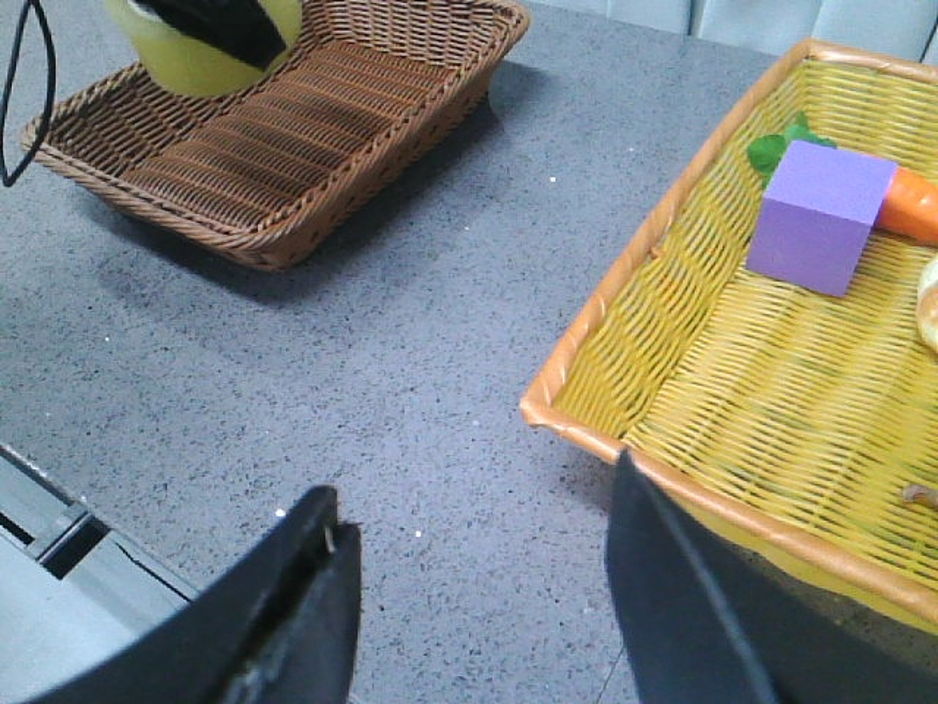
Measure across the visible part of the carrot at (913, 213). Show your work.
Physical size ≈ 3.7 cm
Opposite edges: (906, 237), (925, 178)
Size in the image = √((925 - 906)² + (237 - 178)²) = 62 px
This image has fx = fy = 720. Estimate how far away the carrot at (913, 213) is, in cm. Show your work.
Distance from the camera = focal length × physical size / size in the image = 720 × 3.7 / 62 = 43.0 cm
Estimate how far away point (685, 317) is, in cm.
41.6
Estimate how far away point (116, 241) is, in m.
0.527
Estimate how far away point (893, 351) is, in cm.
41.1
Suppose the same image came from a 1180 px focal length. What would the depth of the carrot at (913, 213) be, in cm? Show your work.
Distance from the camera = focal length × physical size / size in the image = 1180 × 3.7 / 62 = 70.4 cm
